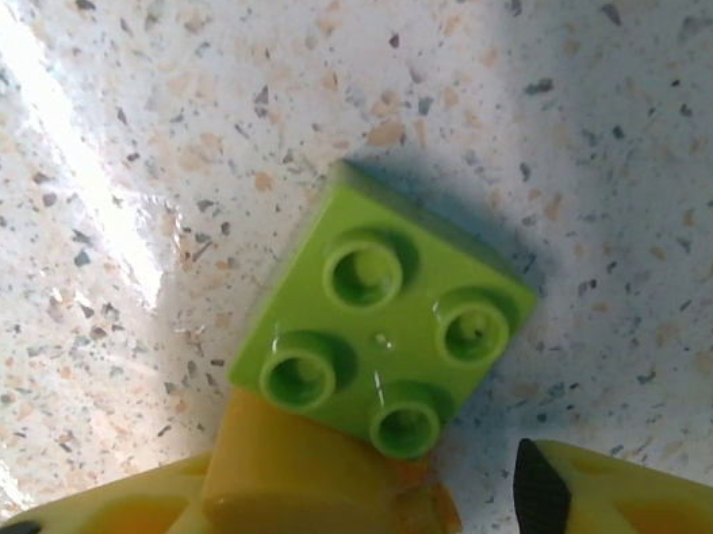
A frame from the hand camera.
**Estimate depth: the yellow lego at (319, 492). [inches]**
2.5

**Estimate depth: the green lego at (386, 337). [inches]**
2.7

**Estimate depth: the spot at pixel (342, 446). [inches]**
2.9

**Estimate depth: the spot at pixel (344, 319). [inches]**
2.7

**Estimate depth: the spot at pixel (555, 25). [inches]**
3.0

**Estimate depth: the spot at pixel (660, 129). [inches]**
3.2

